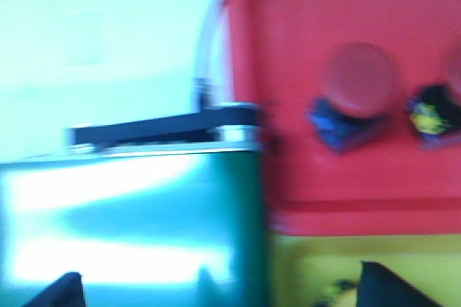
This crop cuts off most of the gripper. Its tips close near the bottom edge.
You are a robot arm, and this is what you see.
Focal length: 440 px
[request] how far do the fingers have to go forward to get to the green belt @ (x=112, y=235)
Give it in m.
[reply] 0.107
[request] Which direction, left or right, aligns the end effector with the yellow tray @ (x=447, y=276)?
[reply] right
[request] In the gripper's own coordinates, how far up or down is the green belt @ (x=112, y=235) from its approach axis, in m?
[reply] down by 0.036
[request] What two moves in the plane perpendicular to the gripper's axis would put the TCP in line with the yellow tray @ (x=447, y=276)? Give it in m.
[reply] right by 0.137, down by 0.079
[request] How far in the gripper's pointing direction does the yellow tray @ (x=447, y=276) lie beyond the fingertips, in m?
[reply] 0.133
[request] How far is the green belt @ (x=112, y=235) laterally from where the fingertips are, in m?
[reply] left by 0.056
